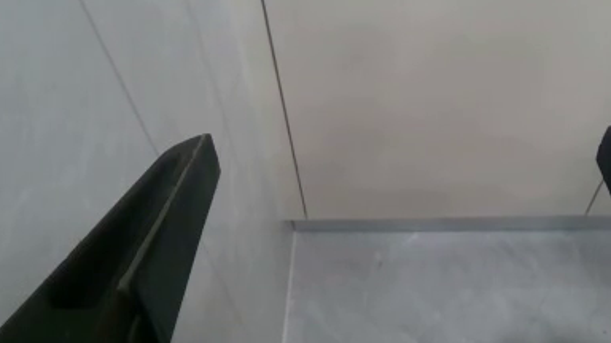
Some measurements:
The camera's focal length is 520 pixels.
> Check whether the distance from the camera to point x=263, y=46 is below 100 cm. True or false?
True
